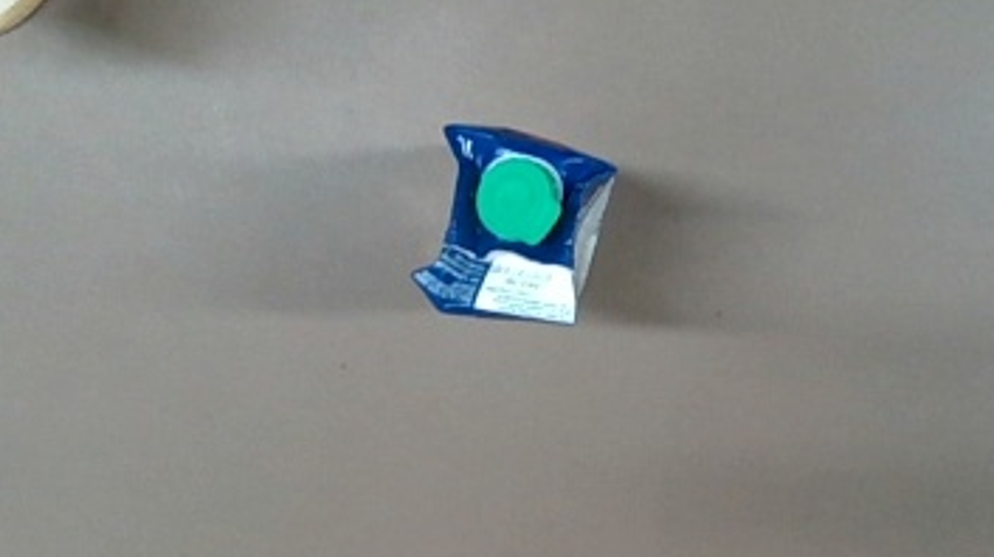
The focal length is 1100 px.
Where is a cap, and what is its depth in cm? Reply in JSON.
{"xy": [519, 187], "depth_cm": 41.3}
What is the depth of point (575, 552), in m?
0.645
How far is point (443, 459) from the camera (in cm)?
63.9
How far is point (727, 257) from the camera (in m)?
0.614
